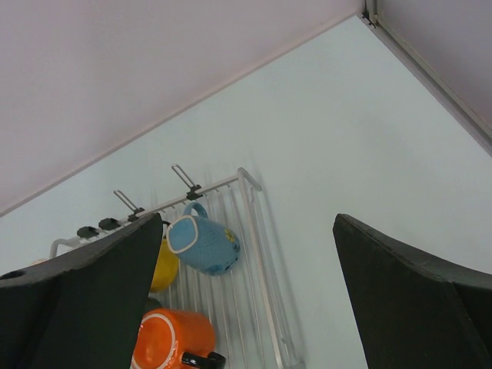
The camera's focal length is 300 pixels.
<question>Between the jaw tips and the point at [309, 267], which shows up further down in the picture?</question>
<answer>the point at [309, 267]</answer>
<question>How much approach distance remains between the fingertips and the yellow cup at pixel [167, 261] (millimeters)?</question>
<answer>123</answer>
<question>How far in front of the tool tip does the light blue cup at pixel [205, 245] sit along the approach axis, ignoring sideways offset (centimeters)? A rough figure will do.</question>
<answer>11</answer>
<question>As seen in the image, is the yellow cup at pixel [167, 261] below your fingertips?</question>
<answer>yes</answer>
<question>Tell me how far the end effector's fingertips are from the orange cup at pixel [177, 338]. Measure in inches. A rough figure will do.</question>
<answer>12</answer>
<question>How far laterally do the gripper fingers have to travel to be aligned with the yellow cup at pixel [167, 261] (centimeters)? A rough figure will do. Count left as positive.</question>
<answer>12</answer>
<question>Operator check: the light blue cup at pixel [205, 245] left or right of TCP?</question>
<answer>left</answer>
